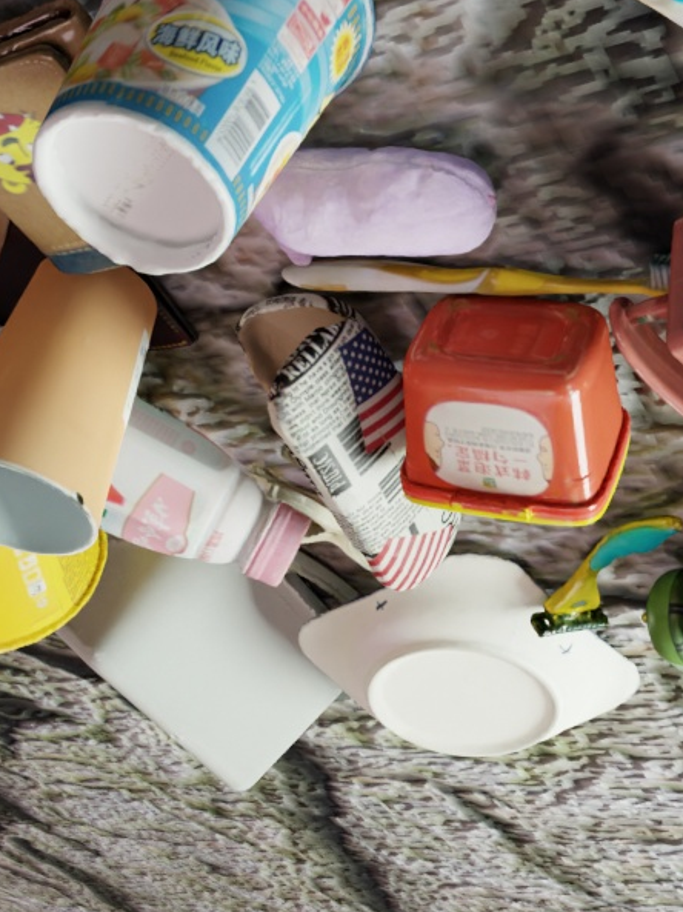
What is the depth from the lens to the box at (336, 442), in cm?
64.9
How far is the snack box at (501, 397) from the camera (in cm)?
59.2
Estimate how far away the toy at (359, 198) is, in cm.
55.4
